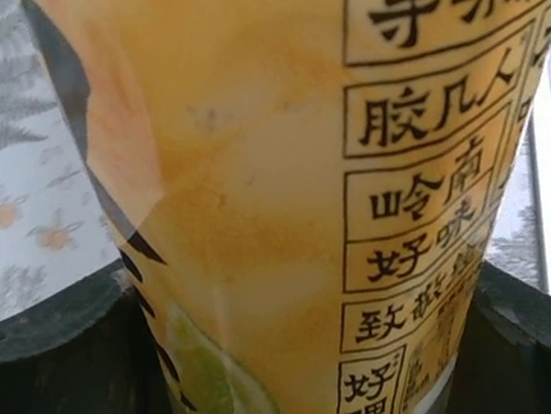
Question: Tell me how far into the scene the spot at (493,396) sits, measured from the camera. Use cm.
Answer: 8.3cm

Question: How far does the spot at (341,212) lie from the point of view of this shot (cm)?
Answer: 5.3cm

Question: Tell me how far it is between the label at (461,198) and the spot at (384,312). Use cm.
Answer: 1.5cm

